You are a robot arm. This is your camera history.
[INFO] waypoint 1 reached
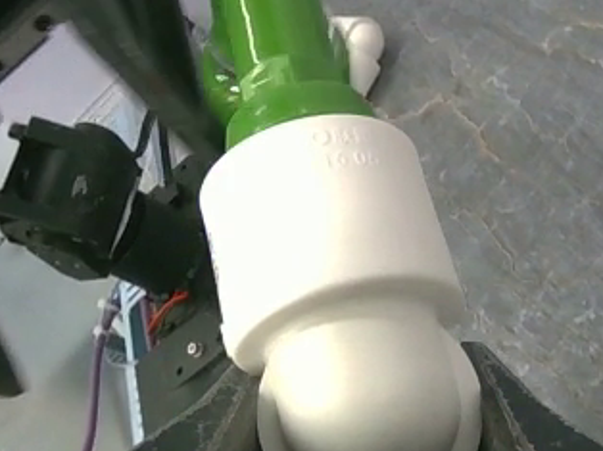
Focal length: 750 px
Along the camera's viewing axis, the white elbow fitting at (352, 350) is 103 millimetres out.
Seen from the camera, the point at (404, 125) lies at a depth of 487 millimetres.
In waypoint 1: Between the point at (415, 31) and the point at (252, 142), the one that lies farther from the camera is the point at (415, 31).
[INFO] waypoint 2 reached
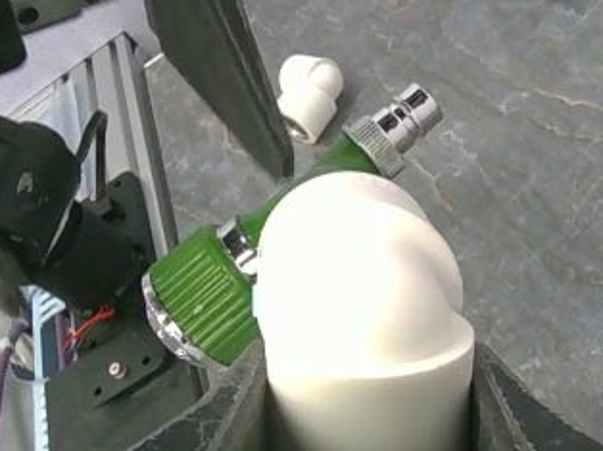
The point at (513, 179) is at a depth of 427 millimetres.
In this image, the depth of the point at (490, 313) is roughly 388 millimetres.
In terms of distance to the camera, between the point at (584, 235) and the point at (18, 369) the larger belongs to the point at (18, 369).
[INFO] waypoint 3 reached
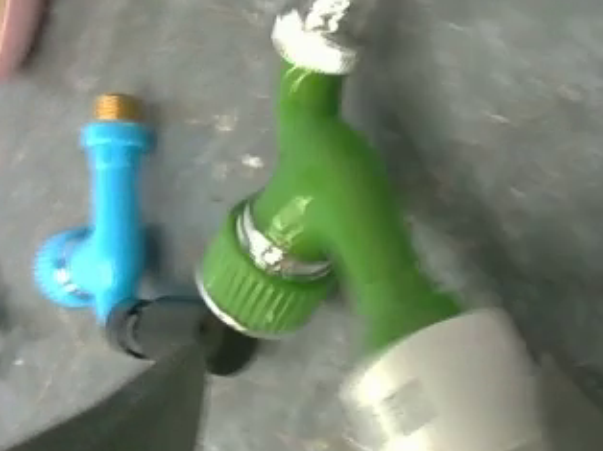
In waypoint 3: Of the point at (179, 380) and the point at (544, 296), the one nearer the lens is the point at (179, 380).
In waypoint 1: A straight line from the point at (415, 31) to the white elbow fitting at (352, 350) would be 450 millimetres long.
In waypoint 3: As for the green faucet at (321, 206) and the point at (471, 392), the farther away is the green faucet at (321, 206).
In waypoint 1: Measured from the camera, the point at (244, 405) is 113 millimetres away.
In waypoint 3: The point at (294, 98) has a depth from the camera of 203 millimetres.
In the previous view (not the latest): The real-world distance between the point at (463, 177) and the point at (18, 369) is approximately 356 millimetres.
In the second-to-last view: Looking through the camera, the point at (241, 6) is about 191 millimetres away.
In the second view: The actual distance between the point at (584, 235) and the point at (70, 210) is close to 327 millimetres.
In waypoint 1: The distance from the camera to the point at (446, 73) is 480 millimetres.
